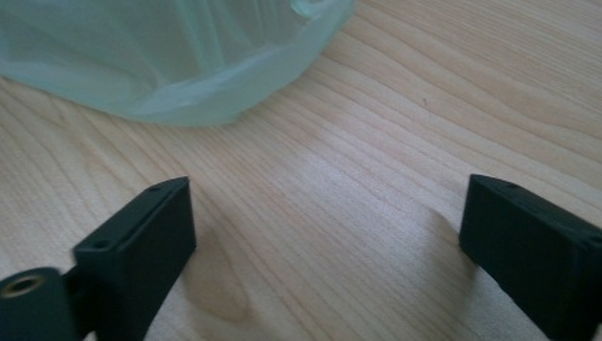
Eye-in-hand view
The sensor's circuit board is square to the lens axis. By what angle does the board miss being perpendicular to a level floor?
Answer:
63°
